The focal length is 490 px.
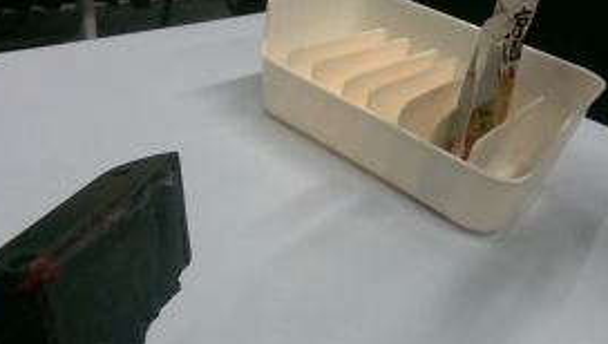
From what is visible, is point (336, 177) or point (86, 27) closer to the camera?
point (336, 177)

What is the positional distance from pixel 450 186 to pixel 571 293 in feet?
0.32

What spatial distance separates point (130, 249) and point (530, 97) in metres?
0.36

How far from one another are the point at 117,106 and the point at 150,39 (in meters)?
0.14

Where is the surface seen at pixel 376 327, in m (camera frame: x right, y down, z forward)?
(0.036, 0.077, 0.239)

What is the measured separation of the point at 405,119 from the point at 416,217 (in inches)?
2.57

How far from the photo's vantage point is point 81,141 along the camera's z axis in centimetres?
33.8

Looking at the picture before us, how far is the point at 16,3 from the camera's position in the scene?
2.04m

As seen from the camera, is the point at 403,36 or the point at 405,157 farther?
the point at 403,36

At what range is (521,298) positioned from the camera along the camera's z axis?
0.871 feet

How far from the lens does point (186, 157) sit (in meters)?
0.34

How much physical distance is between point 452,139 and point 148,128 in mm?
214

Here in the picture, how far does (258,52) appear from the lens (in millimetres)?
512

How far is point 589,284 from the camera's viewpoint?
11.07 inches

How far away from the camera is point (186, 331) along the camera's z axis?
0.23 meters

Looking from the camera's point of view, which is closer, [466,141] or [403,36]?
[466,141]

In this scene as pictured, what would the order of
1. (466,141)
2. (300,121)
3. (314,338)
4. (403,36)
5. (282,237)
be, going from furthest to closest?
(403,36)
(300,121)
(466,141)
(282,237)
(314,338)

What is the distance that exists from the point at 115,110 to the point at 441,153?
0.24m

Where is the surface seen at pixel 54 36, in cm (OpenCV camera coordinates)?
(-94.8, -52.3, 199.4)

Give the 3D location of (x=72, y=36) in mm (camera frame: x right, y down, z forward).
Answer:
(-893, -531, 2016)

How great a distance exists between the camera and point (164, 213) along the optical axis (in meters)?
0.09

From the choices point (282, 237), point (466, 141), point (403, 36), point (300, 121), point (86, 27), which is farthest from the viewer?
point (86, 27)

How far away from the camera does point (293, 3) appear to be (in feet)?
1.28
